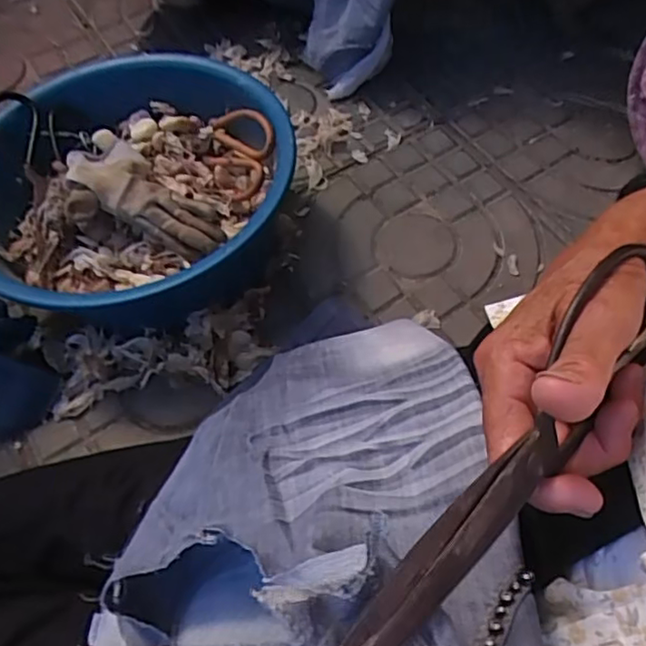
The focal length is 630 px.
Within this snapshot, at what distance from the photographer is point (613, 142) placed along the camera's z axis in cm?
72.4

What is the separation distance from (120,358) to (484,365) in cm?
51.3

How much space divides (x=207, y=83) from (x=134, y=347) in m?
0.303

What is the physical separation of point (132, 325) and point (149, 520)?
0.339 meters

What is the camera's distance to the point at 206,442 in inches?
14.66

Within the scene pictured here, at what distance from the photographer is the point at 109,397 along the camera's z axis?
26.61 inches

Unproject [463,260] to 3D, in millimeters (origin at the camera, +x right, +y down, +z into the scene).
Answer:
(163, -70, 698)

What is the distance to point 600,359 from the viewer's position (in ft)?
0.685

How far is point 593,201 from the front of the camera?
2.323ft

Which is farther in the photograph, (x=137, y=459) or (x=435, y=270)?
(x=435, y=270)

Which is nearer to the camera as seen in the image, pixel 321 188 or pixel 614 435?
pixel 614 435

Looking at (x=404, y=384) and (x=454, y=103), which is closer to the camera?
(x=404, y=384)

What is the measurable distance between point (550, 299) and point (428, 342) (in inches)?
7.23

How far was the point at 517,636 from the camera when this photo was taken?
0.745 ft

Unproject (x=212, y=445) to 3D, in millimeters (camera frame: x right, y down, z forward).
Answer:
(-60, 71, 368)

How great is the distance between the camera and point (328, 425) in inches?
14.44

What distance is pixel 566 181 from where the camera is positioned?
0.720 meters

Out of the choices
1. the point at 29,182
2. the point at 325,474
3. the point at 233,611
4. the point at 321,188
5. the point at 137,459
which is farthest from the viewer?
the point at 321,188

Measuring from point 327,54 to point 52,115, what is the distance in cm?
33.1

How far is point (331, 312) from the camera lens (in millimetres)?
678

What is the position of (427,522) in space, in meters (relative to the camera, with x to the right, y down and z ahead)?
(0.051, 0.094, 0.290)

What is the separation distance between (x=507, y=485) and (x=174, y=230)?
0.486m

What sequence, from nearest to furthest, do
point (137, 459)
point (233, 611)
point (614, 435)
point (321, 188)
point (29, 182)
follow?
point (614, 435), point (233, 611), point (137, 459), point (29, 182), point (321, 188)
